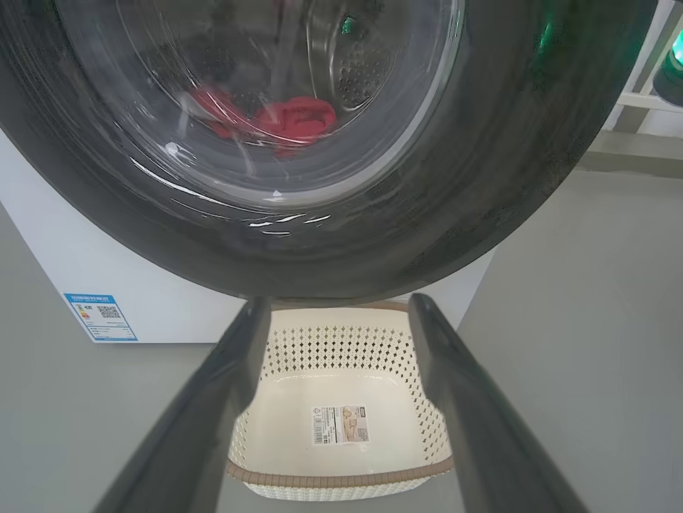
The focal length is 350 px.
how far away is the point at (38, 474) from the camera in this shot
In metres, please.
It's 0.425 metres away.
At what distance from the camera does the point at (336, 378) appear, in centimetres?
Roughly 54.7 centimetres.
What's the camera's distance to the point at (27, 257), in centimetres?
Estimated at 70.0 centimetres.
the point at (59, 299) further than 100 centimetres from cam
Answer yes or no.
No
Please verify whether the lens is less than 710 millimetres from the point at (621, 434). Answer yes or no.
Yes
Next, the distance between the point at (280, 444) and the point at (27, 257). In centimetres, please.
About 66.8 centimetres apart.
